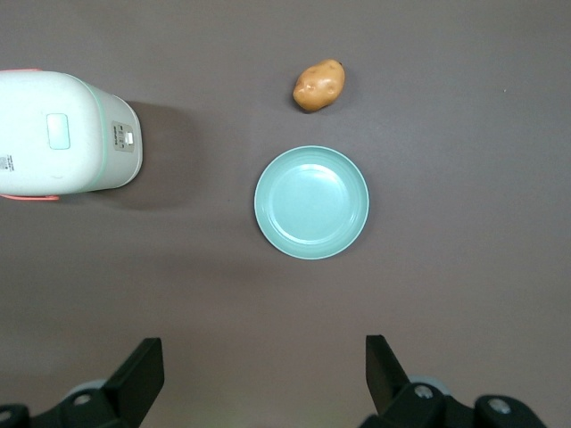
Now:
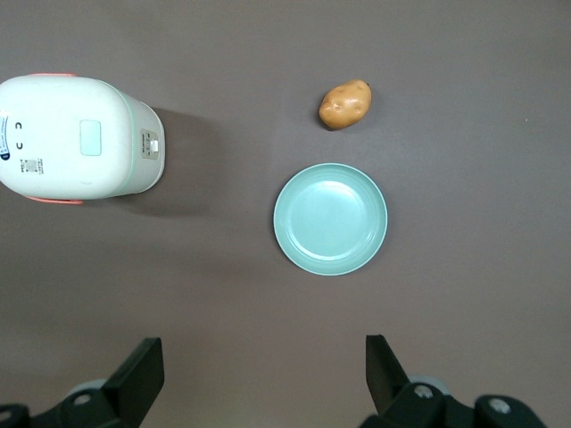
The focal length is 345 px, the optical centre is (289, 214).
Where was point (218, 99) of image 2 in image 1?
[192, 88]
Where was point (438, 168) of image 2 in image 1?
[418, 145]
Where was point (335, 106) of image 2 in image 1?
[308, 87]
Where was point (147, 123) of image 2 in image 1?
[119, 115]
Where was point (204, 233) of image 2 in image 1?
[187, 224]
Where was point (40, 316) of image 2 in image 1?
[31, 317]
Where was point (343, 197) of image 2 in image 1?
[324, 180]
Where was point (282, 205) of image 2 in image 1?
[262, 191]
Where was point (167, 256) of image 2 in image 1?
[152, 249]
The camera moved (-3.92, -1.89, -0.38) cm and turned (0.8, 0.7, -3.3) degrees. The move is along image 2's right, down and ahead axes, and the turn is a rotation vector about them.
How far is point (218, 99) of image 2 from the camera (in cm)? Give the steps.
Match in image 1: (192, 88)
Lens distortion: small
Without the rotation = (192, 88) rotated by (-0.8, -0.7, 3.3) degrees = (195, 88)
Shift in x = 195 − 218 = -23 px
Pixels from centre = 195 − 289 = -94 px
Depth = (focal length × move right − pixels from centre × move ahead) / shift = (345 × (-3.92) − (-94) × (-0.38)) / (-23) = (-1352.4 − 35.72) / (-23) = -1388.12 / (-23) = 60.4 cm
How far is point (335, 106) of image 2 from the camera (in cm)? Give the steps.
Match in image 1: (308, 87)
Lens distortion: small
Without the rotation = (308, 87) rotated by (-0.8, -0.7, 3.3) degrees = (311, 94)
Shift in x = 311 − 335 = -24 px
Pixels from centre = 311 − 289 = 22 px
Depth = (focal length × move right − pixels from centre × move ahead) / shift = (345 × (-3.92) − 22 × (-0.38)) / (-24) = (-1352.4 − (-8.36)) / (-24) = -1344.04 / (-24) = 56.0 cm
